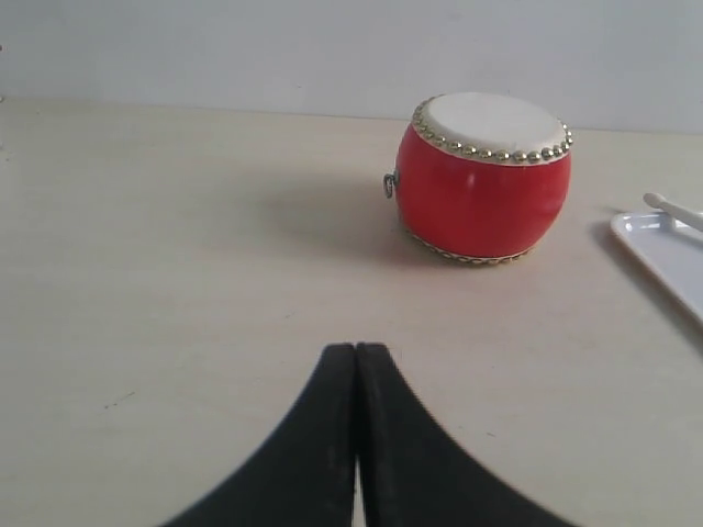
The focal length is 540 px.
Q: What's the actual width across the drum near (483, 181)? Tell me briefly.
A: The drum near (483, 181): about 13.4 centimeters.
